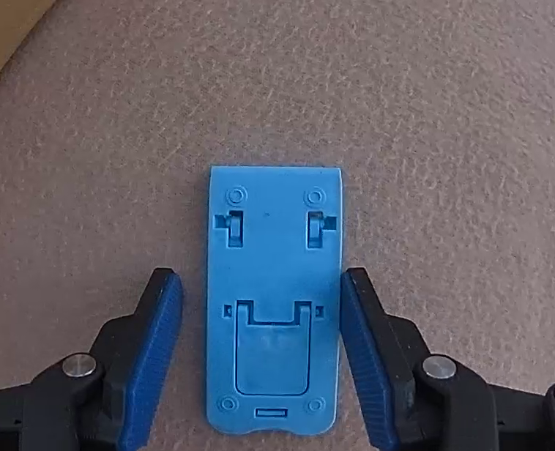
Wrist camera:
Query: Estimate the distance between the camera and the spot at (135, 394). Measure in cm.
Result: 7.7 cm
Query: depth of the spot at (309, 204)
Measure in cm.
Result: 12.3 cm
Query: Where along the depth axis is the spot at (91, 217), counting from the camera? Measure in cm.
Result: 12.8 cm
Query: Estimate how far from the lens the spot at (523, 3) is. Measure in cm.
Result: 14.0 cm
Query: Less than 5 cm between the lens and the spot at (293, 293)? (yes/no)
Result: No
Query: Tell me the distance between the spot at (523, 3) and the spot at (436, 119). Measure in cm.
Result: 6.8 cm
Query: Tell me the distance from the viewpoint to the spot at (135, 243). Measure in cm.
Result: 12.8 cm
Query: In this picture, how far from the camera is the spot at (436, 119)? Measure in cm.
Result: 13.4 cm
